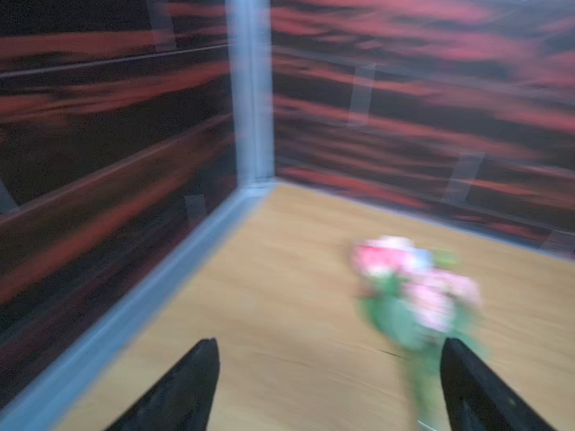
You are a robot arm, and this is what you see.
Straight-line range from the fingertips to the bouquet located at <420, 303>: 32.0 centimetres.
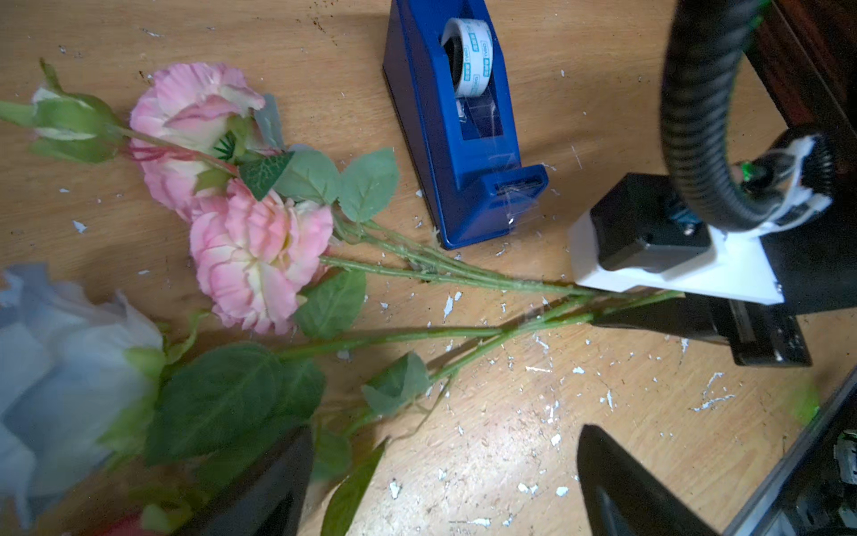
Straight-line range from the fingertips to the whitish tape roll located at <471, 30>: 19.5 centimetres.
